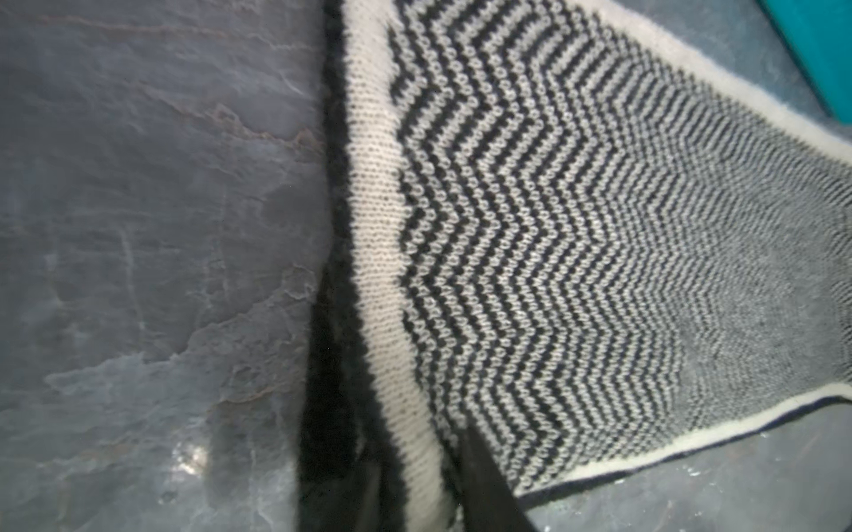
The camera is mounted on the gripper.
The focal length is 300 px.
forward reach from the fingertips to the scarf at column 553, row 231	6.2 centimeters
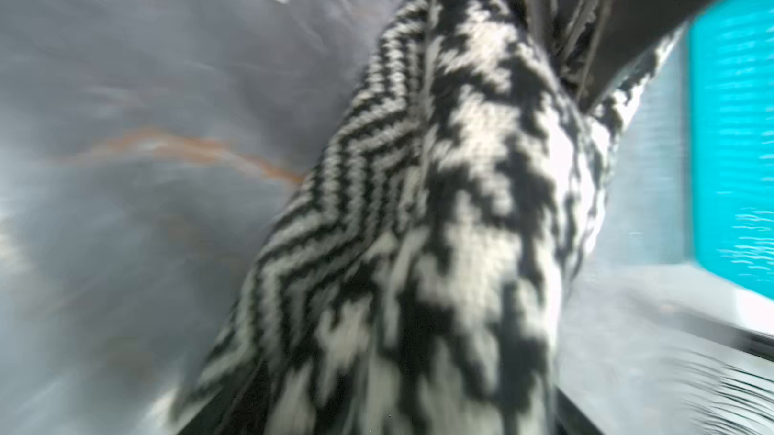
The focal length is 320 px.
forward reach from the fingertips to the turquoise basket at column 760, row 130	24.4 centimeters
